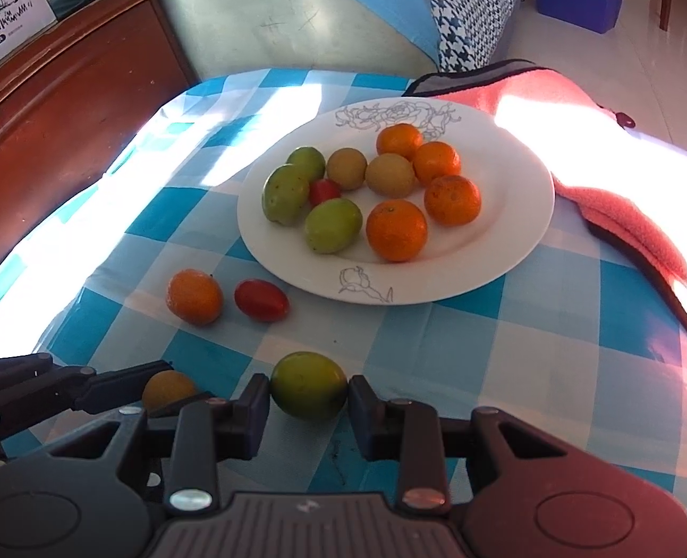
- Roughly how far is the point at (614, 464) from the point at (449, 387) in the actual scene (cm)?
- About 9.1 centimetres
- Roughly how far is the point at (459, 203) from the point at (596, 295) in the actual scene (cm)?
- About 9.2 centimetres
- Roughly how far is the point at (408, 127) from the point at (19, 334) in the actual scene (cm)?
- About 34.7 centimetres
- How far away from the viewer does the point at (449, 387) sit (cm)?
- About 17.1 centimetres
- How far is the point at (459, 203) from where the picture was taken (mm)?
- About 200 millimetres
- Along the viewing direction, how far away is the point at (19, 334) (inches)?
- About 9.8 inches
